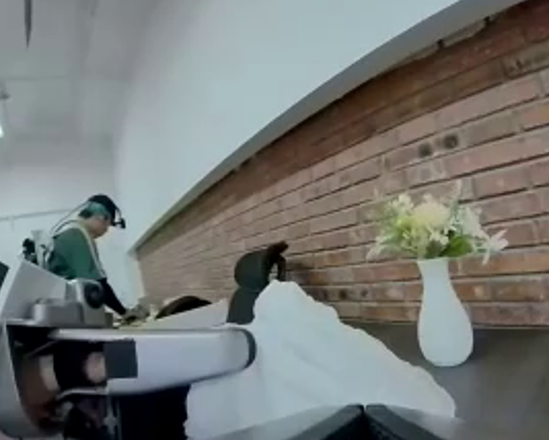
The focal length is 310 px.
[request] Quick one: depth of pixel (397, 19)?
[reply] 572 mm
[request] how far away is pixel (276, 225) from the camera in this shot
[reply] 1266 mm
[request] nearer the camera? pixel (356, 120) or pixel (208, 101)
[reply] Pixel (356, 120)
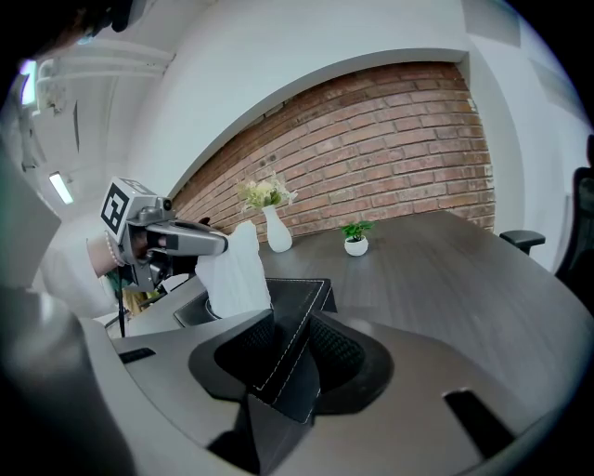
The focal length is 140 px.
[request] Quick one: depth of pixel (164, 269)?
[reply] 165 mm
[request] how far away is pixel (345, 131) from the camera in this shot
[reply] 500 mm
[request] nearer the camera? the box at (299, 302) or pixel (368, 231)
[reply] The box at (299, 302)
